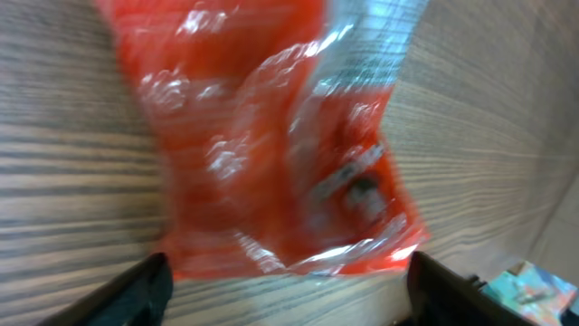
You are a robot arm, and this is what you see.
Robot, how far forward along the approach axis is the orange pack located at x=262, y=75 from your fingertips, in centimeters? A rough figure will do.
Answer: 5 cm more.
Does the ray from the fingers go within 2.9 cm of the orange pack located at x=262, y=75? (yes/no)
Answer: no
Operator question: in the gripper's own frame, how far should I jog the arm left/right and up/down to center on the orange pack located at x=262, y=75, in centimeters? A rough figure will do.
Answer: You'd move 1 cm to the left and 5 cm up.
